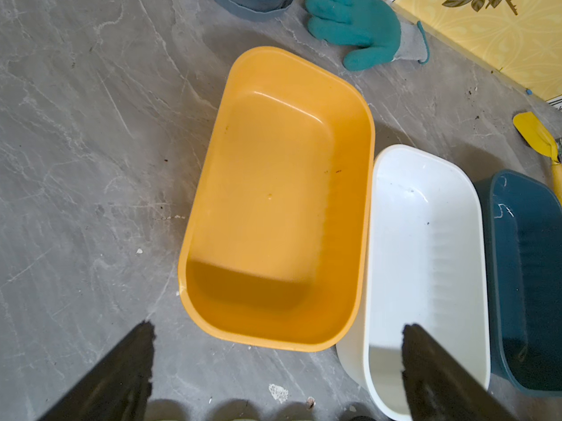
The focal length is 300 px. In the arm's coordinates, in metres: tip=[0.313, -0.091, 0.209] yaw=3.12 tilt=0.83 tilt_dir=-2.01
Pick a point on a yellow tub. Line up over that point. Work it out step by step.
Yellow tub: pixel (272, 254)
Where the gripper would land: (196, 296)
Offset right in the picture ~ 0.084 m
Offset up in the picture ~ 0.029 m
Picture right, in the arm's axes = (cos(yaw), sin(yaw)) = (cos(3.12), sin(3.12)) = (-1.000, 0.022)
Picture up, in the arm's axes = (-sin(yaw), cos(yaw)) = (-0.022, -1.000)
Move = offset right * picture right + offset up * picture up = 0.084 * (-1.000, 0.022) + 0.029 * (-0.022, -1.000) = (-0.085, -0.027) m
Goal = tip + move = (0.313, -0.091) + (-0.085, -0.027) = (0.228, -0.118) m
Distance to move = sqrt((-0.085)**2 + (-0.027)**2) = 0.089 m
Lined up already (within 0.02 m)? 0.089 >= 0.02, so no
